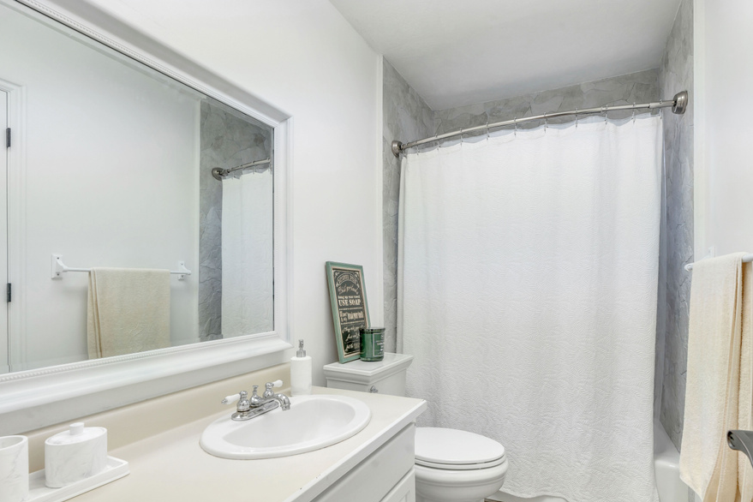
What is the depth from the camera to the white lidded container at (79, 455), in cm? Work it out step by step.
Edges: (76, 422), (76, 482)
Real size across the line of sight ≈ 11.1 cm
Size in pixels = 482 - 422 = 60 px
Focal length ≈ 390 px
Depth = focal length × real size / size in pixels = 390 × 11.1 / 60 = 72.2 cm
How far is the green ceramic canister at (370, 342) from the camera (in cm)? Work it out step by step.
Edges: (372, 327), (372, 361)
Real size across the line of sight ≈ 15.1 cm
Size in pixels = 361 - 327 = 34 px
Depth = focal length × real size / size in pixels = 390 × 15.1 / 34 = 173.2 cm
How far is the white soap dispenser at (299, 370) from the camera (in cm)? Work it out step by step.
Edges: (301, 338), (301, 394)
Real size across the line of sight ≈ 19.0 cm
Size in pixels = 394 - 338 = 56 px
Depth = focal length × real size / size in pixels = 390 × 19.0 / 56 = 132.3 cm
